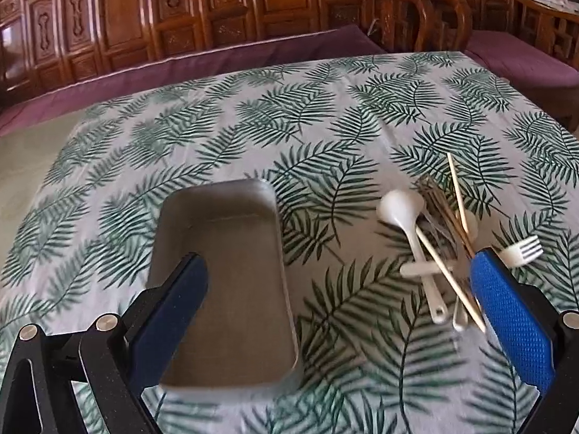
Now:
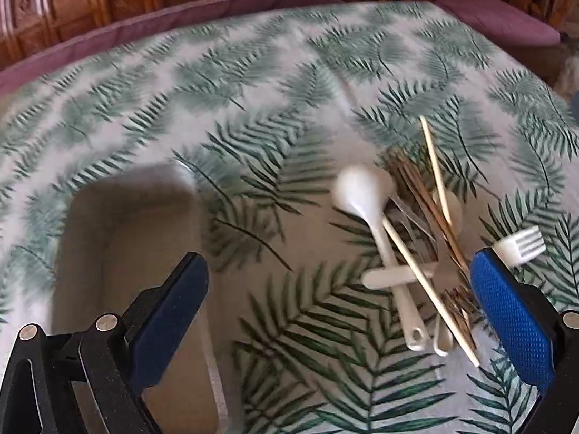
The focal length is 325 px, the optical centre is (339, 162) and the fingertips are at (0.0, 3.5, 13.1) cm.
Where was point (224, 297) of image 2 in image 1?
[292, 284]
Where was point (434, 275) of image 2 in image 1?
[454, 269]
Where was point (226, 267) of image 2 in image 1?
[293, 262]
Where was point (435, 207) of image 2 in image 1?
[456, 221]
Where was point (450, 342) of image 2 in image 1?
[466, 320]
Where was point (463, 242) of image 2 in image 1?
[477, 247]
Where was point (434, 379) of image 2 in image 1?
[452, 348]
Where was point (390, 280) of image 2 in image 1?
[420, 271]
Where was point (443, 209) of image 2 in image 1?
[462, 224]
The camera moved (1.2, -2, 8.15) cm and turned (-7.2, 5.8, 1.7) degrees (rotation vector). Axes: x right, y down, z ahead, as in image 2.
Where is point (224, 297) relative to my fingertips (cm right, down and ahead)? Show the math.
Same point in image 1: (292, 284)
Lens distortion: too large to triangulate
Estimated depth ~ 21.0 cm
Right of the camera ~ -8.3 cm
Down from the camera ~ 9.8 cm
From the fingertips = (right, down, depth) - fingertips = (-8.3, 9.8, 21.0) - (0.0, 3.5, 13.1) = (-8.3, 6.3, 7.9) cm
Between the fingers? no
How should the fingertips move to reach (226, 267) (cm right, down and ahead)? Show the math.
Same point in image 1: (293, 262)
Lens distortion: too large to triangulate
Estimated depth ~ 22.7 cm
Right of the camera ~ -8.6 cm
Down from the camera ~ 8.0 cm
From the fingertips = (right, down, depth) - fingertips = (-8.6, 8.0, 22.7) - (0.0, 3.5, 13.1) = (-8.6, 4.5, 9.6) cm
Between the fingers? no
